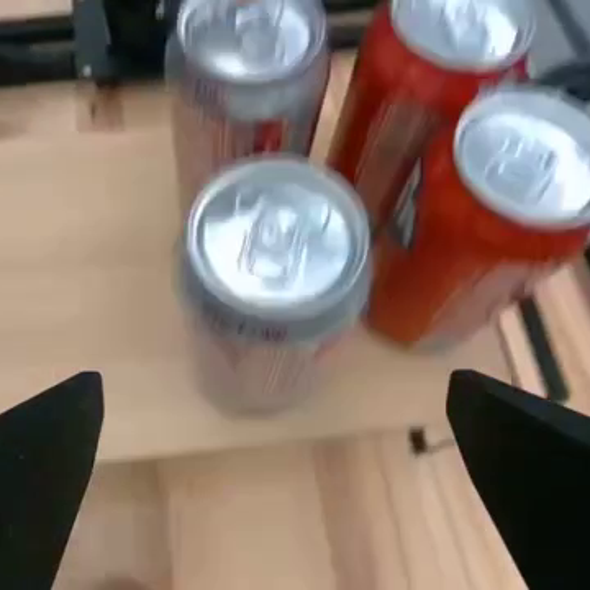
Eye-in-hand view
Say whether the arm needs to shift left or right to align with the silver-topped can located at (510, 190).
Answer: right
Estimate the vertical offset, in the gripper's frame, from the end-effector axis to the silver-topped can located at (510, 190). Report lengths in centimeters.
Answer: up by 2.7 cm
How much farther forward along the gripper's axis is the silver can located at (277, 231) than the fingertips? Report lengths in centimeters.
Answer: 7.1 cm
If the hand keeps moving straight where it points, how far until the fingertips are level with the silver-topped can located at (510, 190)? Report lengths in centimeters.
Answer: 8.6 cm
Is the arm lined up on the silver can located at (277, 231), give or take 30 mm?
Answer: yes
